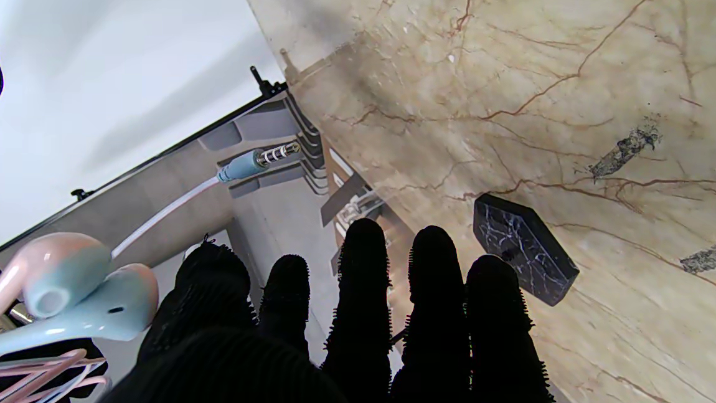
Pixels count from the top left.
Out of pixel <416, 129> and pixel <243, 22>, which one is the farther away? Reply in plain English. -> Pixel <243, 22>.
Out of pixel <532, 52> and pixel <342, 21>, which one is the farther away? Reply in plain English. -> Pixel <342, 21> is farther.
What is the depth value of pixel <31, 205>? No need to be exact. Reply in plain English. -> 145 cm or so.
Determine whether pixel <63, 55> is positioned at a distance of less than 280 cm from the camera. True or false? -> true
